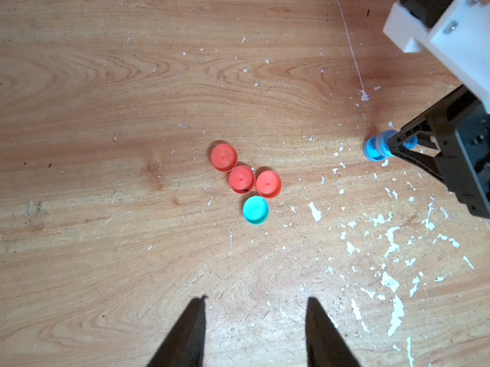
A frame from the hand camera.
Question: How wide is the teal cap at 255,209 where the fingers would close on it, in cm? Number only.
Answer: 2.7

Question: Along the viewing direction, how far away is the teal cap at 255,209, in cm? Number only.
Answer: 24.6

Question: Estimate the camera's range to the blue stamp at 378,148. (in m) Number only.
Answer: 0.265

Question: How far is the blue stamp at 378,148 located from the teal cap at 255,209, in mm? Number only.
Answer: 145

